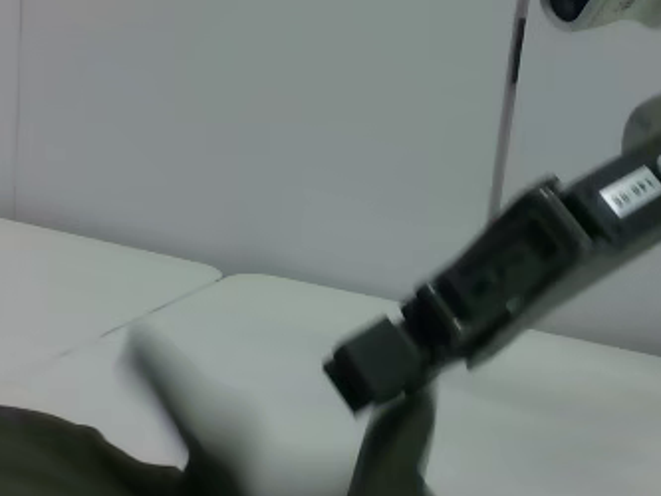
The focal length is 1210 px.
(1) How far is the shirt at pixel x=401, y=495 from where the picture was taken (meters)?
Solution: 0.534 m
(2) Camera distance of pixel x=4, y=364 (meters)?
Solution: 0.652 m
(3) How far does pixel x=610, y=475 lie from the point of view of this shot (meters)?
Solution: 0.600 m
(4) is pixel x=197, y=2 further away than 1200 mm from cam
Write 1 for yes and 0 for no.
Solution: 0
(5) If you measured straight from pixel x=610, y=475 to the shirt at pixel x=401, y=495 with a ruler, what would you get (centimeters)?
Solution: 12.4 cm
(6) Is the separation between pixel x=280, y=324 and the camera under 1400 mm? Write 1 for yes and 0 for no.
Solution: 1
